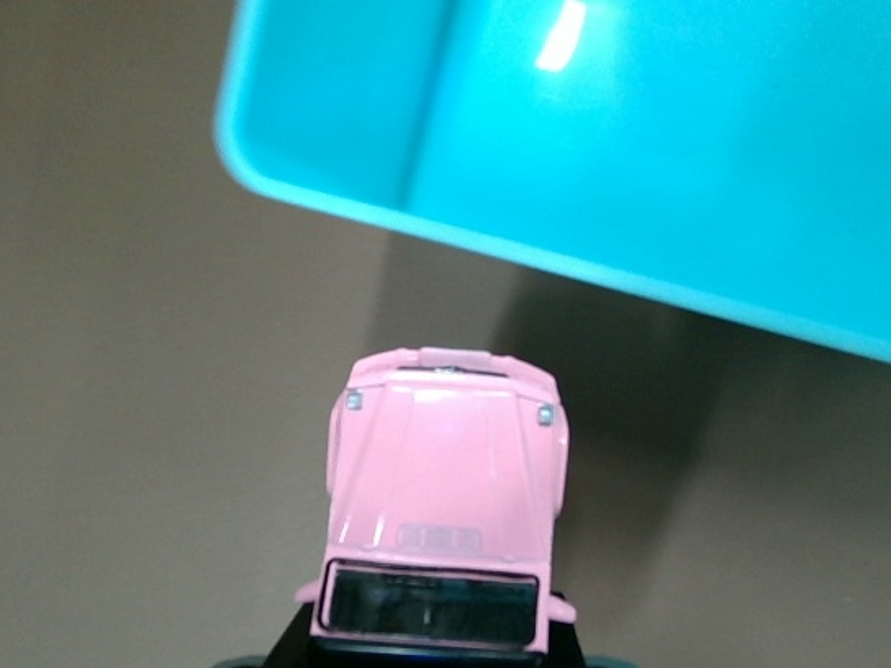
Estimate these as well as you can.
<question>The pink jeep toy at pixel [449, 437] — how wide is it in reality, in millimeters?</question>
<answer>45 mm, roughly.</answer>
